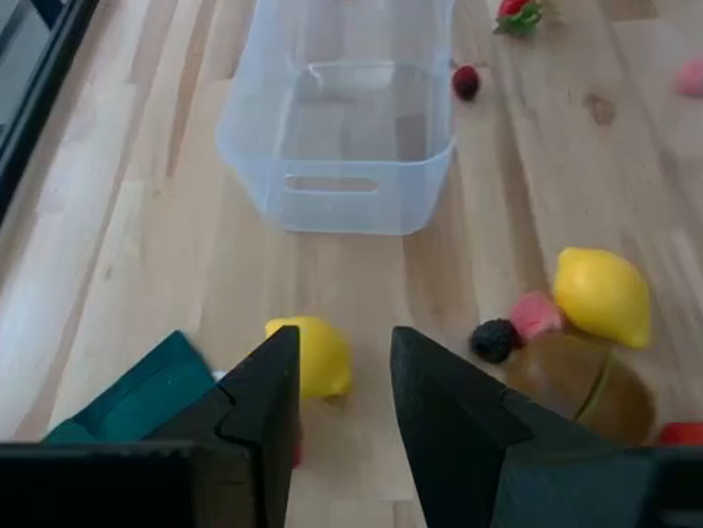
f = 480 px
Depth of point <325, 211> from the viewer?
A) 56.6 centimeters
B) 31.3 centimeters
B
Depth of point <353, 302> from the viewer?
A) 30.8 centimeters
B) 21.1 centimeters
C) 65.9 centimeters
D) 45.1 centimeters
A
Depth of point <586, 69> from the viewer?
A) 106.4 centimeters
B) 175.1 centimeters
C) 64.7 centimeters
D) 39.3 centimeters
D
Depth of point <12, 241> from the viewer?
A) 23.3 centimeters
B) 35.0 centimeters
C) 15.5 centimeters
B
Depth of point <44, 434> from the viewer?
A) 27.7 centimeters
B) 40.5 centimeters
A
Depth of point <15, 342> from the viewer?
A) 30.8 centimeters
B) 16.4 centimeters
A
